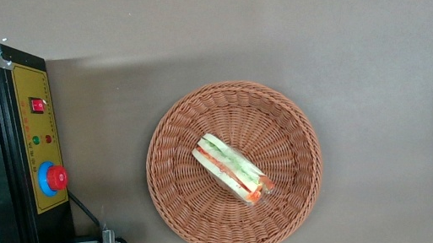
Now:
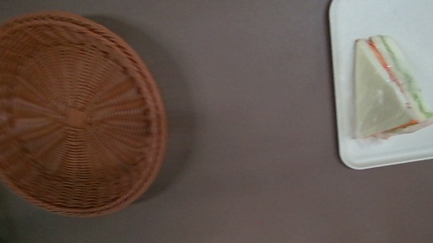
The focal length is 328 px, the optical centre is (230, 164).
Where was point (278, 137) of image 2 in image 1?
[399, 191]
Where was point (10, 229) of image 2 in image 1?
out of view
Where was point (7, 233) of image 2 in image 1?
out of view
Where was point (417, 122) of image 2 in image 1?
out of view
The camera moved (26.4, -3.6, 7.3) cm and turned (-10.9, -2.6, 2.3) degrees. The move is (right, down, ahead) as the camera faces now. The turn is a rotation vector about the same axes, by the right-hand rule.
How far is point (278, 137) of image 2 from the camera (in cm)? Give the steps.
Match in image 1: (399, 191)
Lens distortion: small
Without the rotation = (399, 191) rotated by (10.9, 2.6, -2.3) degrees = (419, 121)
Parallax in x = 419 − 278 = 141 px
Pixels from centre = 419 − 230 = 189 px
Depth = (focal length × move right − pixels from centre × move ahead) / parallax = (328 × 26.4 − 189 × 7.3) / 141 = (8659.2 − 1379.7) / 141 = 7279.5 / 141 = 51.6 cm
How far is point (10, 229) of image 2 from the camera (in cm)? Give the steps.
Match in image 1: out of view, so can't triangulate
Depth ≈ 58.7 cm
